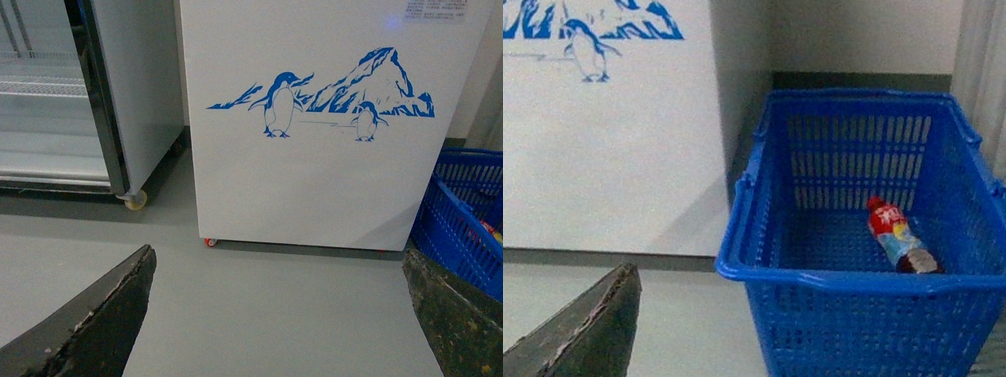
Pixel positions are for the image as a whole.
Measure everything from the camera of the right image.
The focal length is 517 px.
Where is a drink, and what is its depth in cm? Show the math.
Pixel: (903, 237)
Opposite edges: (883, 247), (910, 229)
Size in the image = √((910 − 883)² + (247 − 229)²) = 32 px
True size ≈ 5.3 cm
Depth = focal length × true size ÷ size in the image = 517 × 5.3 ÷ 32 = 85.6 cm
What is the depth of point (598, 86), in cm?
65.2
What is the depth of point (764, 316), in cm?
59.8
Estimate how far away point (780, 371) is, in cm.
67.4
